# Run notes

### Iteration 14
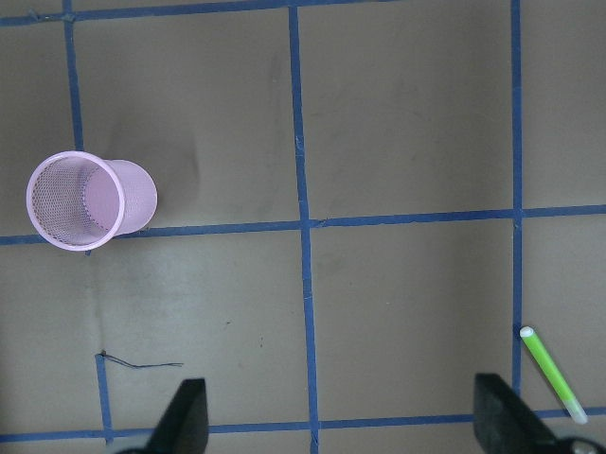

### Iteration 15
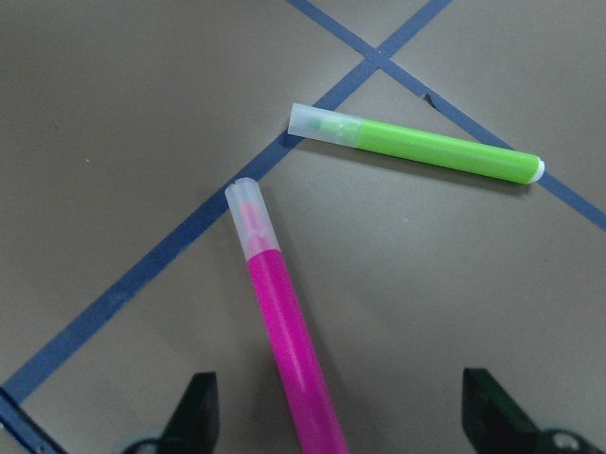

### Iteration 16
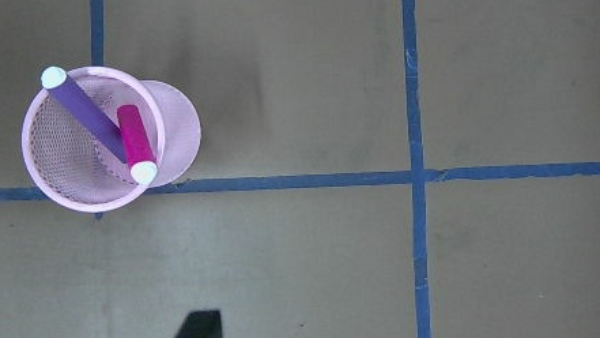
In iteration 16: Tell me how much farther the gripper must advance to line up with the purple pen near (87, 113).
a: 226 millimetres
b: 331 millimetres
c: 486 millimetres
a
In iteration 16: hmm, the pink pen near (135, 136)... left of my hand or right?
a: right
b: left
b
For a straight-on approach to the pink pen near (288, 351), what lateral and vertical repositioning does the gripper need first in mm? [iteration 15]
18 millimetres to the left; 9 millimetres up
